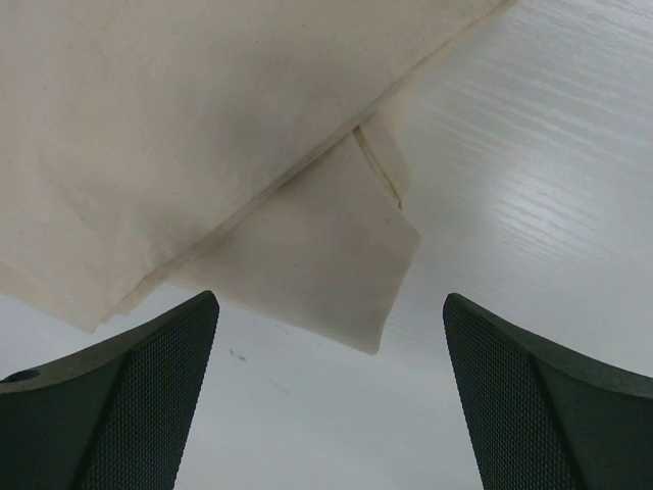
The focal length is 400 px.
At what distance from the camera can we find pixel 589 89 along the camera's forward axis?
16.0 centimetres

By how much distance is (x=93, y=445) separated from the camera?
0.07 meters

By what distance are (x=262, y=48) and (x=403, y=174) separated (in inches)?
3.46

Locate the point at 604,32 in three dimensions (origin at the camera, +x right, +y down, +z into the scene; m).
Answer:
(0.105, -0.083, 0.152)

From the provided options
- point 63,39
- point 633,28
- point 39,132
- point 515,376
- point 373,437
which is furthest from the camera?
point 373,437

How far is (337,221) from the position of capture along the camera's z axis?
0.21 m

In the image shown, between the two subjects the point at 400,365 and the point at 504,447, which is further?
the point at 400,365

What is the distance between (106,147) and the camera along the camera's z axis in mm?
225

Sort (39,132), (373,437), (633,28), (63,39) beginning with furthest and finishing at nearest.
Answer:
(373,437) → (39,132) → (63,39) → (633,28)

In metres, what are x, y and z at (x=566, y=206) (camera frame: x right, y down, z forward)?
(0.107, -0.019, 0.181)

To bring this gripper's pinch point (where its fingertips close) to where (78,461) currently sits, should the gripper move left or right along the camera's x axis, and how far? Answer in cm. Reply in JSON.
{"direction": "left", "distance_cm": 4.4}

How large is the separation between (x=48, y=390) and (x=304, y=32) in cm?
16.7

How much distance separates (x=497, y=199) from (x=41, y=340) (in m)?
0.36

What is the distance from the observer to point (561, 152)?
173mm

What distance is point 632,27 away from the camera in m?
0.15

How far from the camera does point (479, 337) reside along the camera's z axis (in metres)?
0.12

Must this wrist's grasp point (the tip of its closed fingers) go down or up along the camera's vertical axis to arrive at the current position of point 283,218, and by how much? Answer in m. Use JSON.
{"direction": "up", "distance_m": 0.036}

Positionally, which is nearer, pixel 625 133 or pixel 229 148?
pixel 625 133

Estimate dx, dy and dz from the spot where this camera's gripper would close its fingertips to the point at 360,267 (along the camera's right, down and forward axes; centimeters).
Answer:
(1.6, -0.9, 6.9)

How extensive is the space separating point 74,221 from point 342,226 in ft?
0.58

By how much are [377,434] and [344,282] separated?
0.392 feet

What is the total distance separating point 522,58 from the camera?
162 millimetres

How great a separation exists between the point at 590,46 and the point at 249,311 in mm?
219

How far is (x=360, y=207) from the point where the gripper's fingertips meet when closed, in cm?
7.0

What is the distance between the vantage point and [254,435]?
0.30 metres

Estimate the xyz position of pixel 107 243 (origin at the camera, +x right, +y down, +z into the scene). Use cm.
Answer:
(-14.5, -0.3, 25.4)

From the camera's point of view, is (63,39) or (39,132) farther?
(39,132)
